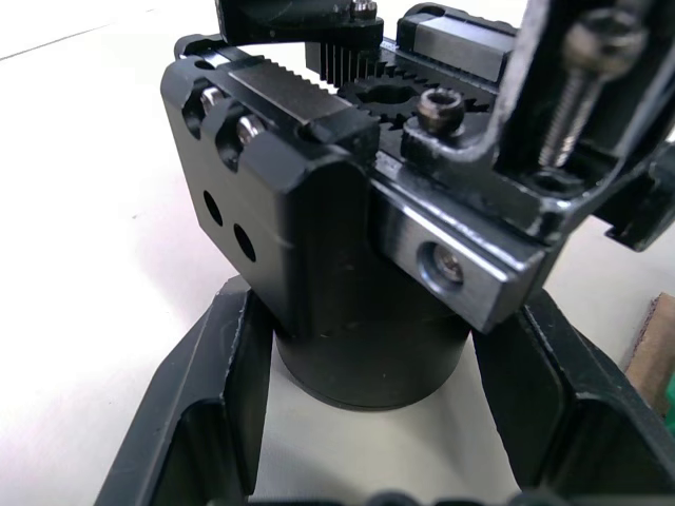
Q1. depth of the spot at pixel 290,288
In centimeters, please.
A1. 5.7 centimeters.

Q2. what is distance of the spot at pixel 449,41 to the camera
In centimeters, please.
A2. 7.1 centimeters.

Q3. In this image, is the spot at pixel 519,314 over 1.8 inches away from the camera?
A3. Yes.

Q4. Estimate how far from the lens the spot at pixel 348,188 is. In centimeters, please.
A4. 5.3 centimeters.

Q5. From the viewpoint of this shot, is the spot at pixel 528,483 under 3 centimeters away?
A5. No.

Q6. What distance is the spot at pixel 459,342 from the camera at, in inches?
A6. 3.3 inches.

